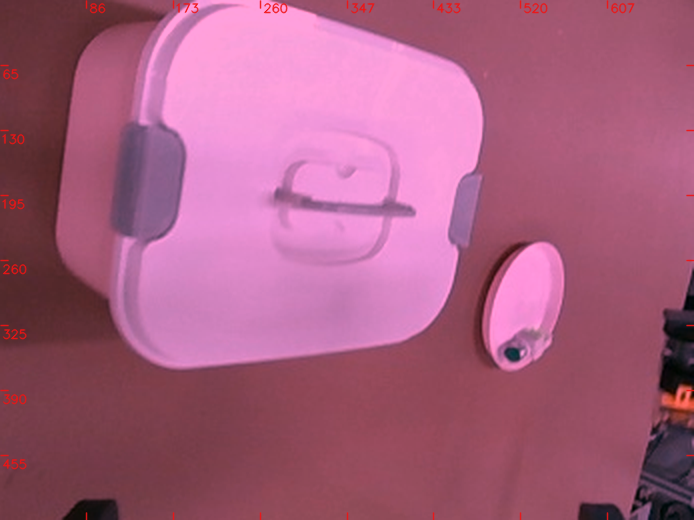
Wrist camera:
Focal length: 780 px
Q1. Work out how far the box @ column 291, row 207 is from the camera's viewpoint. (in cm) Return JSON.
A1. {"answer_cm": 53.3}

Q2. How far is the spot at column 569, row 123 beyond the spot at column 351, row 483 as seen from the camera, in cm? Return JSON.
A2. {"answer_cm": 15.9}

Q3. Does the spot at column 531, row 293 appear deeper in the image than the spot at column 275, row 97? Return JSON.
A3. {"answer": true}

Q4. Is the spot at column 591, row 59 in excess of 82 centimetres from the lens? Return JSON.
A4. {"answer": true}

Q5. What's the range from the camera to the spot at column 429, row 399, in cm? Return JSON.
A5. {"answer_cm": 97.9}

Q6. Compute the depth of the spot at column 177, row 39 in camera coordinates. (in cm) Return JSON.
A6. {"answer_cm": 44.5}

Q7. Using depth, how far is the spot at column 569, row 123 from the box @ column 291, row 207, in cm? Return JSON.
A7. {"answer_cm": 65.3}

